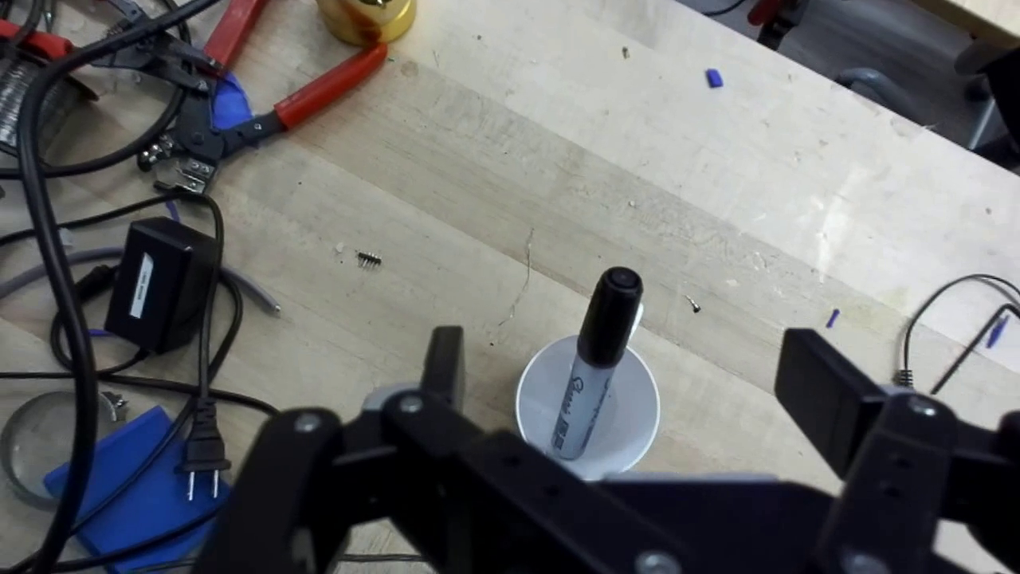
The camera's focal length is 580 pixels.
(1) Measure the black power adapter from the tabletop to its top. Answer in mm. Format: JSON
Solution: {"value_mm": 52}
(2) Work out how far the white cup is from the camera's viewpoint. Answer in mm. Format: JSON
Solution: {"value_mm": 310}
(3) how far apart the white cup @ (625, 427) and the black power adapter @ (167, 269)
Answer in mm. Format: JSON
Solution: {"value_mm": 265}
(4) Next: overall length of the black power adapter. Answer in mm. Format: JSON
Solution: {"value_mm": 75}
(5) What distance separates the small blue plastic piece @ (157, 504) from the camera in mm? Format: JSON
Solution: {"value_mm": 337}
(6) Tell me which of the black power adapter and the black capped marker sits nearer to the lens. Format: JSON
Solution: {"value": "black capped marker"}
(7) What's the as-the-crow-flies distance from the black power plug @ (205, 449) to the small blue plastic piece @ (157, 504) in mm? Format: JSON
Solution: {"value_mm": 40}
